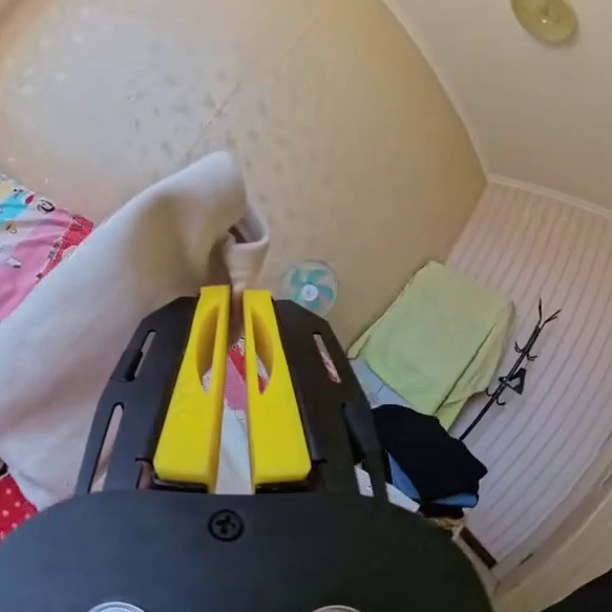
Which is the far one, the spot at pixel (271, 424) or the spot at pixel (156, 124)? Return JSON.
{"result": "spot at pixel (156, 124)"}
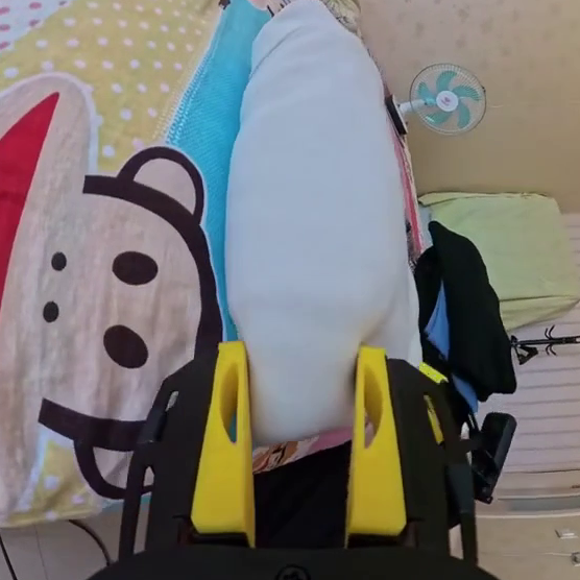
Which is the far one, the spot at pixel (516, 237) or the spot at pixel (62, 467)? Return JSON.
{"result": "spot at pixel (516, 237)"}
